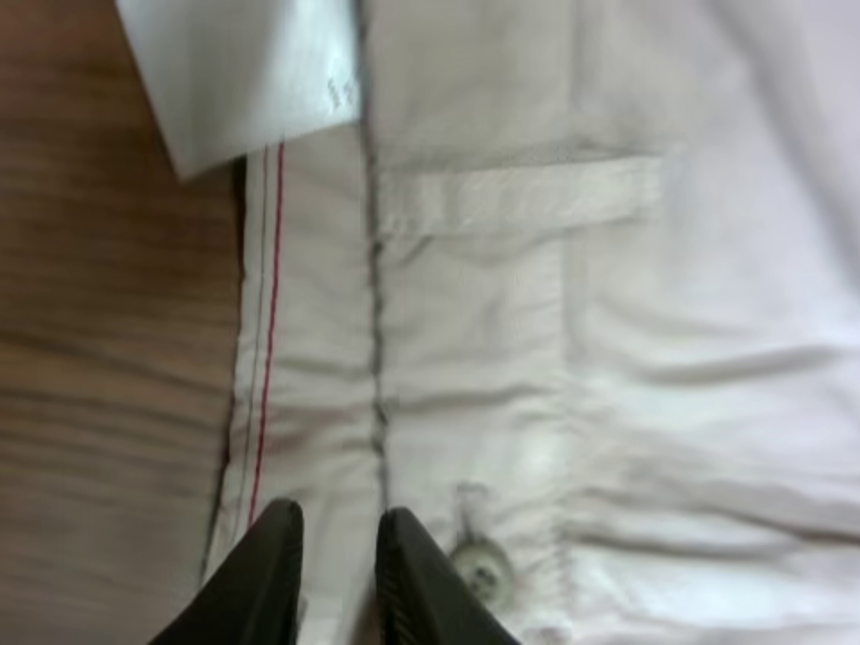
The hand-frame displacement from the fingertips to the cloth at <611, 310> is 61mm to the right, 18mm up and 47mm forward.
